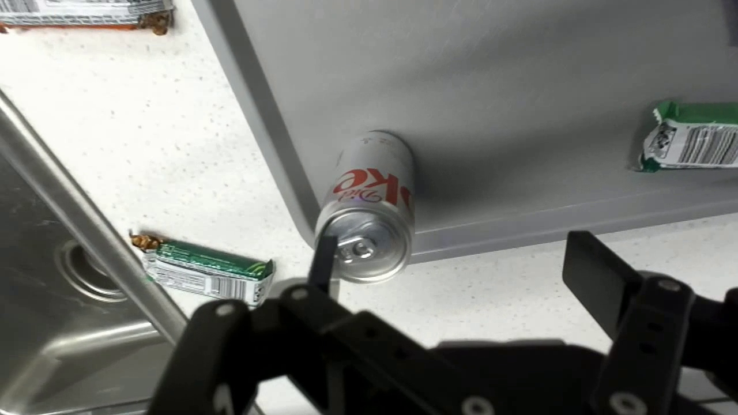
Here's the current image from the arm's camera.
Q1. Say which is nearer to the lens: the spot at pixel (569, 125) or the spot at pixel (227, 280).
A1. spot at pixel (569, 125)

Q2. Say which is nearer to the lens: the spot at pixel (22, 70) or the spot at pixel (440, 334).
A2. spot at pixel (22, 70)

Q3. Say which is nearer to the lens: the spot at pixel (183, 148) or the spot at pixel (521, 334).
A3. spot at pixel (183, 148)

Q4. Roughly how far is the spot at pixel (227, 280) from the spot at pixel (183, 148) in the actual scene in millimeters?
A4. 121

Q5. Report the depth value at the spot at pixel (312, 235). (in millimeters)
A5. 348

